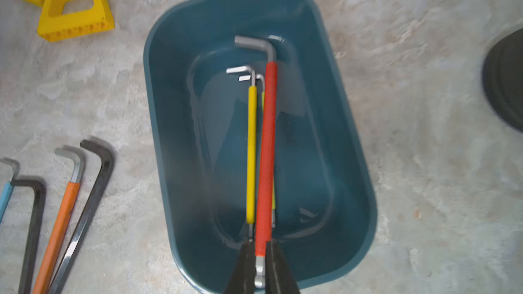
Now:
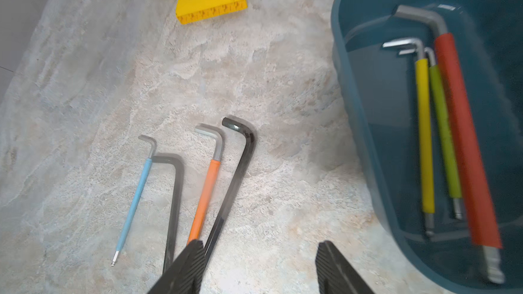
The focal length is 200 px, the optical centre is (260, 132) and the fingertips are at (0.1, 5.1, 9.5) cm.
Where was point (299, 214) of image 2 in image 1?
[150, 229]
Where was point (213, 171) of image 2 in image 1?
[69, 193]
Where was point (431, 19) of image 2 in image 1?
[263, 48]
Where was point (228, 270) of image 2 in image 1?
[84, 287]
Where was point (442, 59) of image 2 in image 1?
[264, 87]
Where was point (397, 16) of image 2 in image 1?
[239, 45]
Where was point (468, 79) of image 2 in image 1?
[291, 103]
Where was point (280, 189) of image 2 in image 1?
[134, 207]
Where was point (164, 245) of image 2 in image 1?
[21, 268]
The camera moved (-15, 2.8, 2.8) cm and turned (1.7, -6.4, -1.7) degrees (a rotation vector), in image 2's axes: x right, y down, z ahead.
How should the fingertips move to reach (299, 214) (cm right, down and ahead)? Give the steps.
Same point in image 1: (150, 229)
Lens distortion: small
Corrected for the turn = (150, 229) rotated by (-1.7, 6.4, 1.7) degrees = (173, 228)
Disparity in x = 173 - 299 = -126 px
Pixels from centre = 173 - 260 = -87 px
Depth = (focal length × move right - pixels from centre × move ahead) / disparity = (200 × (-15) - (-87) × 2.8) / (-126) = (-3000 - (-243.6)) / (-126) = -2756.4 / (-126) = 21.9 cm
Right of the camera ≈ 4.3 cm
Down from the camera ≈ 8.3 cm
From the fingertips = (right, down, depth) - fingertips = (4.3, 8.3, 21.9) - (0.1, 5.1, 9.5) = (4.2, 3.2, 12.4) cm
Would closing now pinch that exact spot? no
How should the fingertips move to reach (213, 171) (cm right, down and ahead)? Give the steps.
Same point in image 1: (69, 193)
Lens distortion: small
Corrected for the turn = (69, 193) rotated by (-1.7, 6.4, 1.7) degrees = (105, 189)
Disparity in x = 105 - 213 = -108 px
Pixels from centre = 105 - 260 = -155 px
Depth = (focal length × move right - pixels from centre × move ahead) / disparity = (200 × (-15) - (-155) × 2.8) / (-108) = (-3000 - (-434)) / (-108) = -2566 / (-108) = 23.8 cm
Right of the camera ≈ -5.6 cm
Down from the camera ≈ 4.3 cm
From the fingertips = (right, down, depth) - fingertips = (-5.6, 4.3, 23.8) - (0.1, 5.1, 9.5) = (-5.7, -0.8, 14.3) cm
Would closing now pinch that exact spot? no
